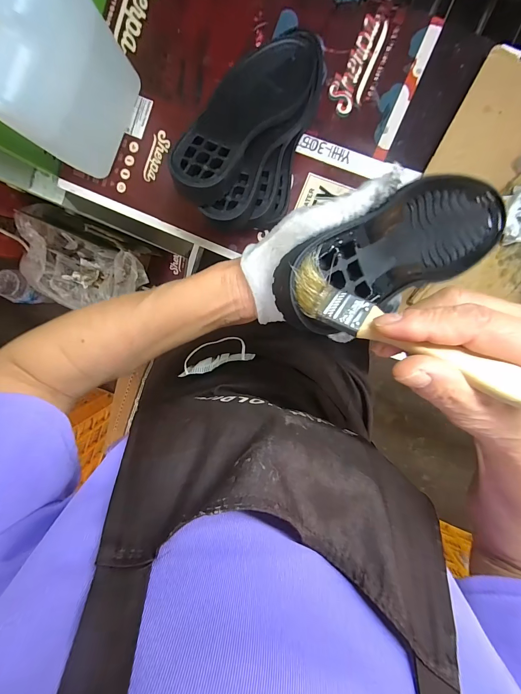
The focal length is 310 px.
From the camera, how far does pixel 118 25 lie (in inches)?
14.55

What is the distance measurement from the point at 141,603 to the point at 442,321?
0.604 feet

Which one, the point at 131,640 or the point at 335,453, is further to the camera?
the point at 335,453

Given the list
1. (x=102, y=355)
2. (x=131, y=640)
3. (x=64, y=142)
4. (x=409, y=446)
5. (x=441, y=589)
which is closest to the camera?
(x=131, y=640)

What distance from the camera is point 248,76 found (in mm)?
330

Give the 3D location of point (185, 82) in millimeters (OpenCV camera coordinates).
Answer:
(-91, -321, 376)

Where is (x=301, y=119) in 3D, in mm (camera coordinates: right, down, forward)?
(45, -249, 340)

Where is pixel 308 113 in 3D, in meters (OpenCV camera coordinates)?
(0.055, -0.265, 0.352)

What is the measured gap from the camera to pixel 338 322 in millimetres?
171

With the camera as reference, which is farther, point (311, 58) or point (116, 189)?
point (116, 189)

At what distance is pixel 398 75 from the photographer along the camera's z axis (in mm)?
357

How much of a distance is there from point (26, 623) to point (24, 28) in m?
0.377

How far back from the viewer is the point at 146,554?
0.493 feet

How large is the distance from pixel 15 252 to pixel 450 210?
1.280 metres

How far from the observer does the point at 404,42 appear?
353 mm

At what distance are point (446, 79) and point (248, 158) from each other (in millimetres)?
249

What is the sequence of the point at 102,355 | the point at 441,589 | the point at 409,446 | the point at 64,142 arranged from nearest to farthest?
1. the point at 441,589
2. the point at 102,355
3. the point at 64,142
4. the point at 409,446

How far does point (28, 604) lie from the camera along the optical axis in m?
0.127

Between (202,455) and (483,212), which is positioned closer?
(202,455)

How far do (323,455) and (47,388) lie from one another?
0.727 feet

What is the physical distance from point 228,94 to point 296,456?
36.1 centimetres

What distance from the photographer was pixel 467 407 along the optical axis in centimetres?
15.1

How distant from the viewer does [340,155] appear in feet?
1.229
